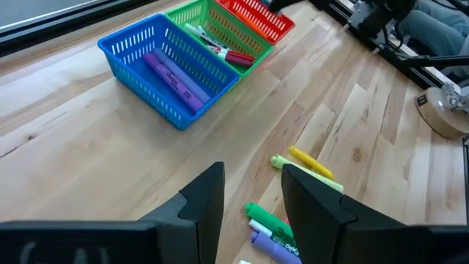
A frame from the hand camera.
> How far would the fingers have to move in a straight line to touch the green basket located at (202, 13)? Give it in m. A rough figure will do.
about 0.40 meters
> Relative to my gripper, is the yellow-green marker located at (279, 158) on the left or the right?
right
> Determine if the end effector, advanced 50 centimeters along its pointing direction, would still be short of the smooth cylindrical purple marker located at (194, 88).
no
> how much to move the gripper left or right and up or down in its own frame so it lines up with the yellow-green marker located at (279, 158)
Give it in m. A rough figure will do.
0.05 meters right and 0.10 meters down
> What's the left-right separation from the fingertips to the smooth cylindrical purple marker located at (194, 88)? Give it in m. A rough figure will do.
0.07 meters left
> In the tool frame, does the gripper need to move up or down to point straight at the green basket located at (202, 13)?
up
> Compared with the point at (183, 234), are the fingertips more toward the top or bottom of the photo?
top
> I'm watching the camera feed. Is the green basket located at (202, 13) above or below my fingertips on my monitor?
above
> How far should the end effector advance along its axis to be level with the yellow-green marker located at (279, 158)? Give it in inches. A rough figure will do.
about 9 inches
